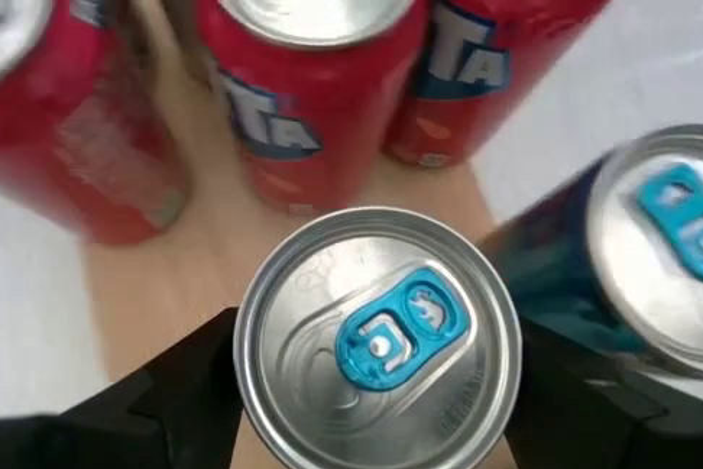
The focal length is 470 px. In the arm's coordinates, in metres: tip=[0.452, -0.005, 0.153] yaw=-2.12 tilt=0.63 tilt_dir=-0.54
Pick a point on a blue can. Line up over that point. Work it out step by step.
Blue can: at (378, 340)
Spot straight below the gripper: (365, 341)
Offset right in the picture ≈ 0.000 m
Offset up in the picture ≈ -0.002 m
Picture right, in the arm's axes = (cos(yaw), sin(yaw)) = (cos(-2.12), sin(-2.12)) = (-0.522, -0.853)
Picture up, in the arm's axes = (-sin(yaw), cos(yaw)) = (0.853, -0.522)
Move = offset right * picture right + offset up * picture up = 0.000 * (-0.522, -0.853) + (-0.002) * (0.853, -0.522) = (-0.002, 0.001) m
New position = tip + move = (0.452, -0.005) + (-0.002, 0.001) = (0.450, -0.004) m
Length of the move = sqrt((-0.002)^2 + 0.001^2) = 0.002 m
Lined up to begin with (within 0.02 m)? 0.002 < 0.02, so yes
